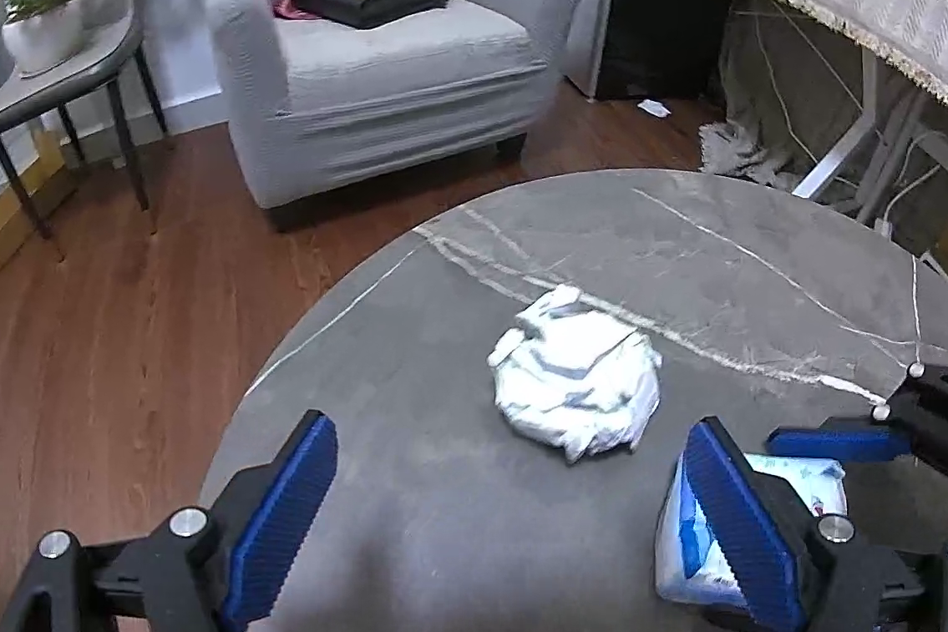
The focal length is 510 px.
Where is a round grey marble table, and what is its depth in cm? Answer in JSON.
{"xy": [747, 264], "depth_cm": 26.6}
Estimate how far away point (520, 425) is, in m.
0.17
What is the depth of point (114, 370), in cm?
73.8
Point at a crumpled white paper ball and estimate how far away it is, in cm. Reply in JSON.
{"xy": [575, 381], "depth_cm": 17.3}
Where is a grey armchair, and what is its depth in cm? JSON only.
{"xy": [379, 47], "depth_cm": 82.6}
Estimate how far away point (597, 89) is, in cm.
147.0
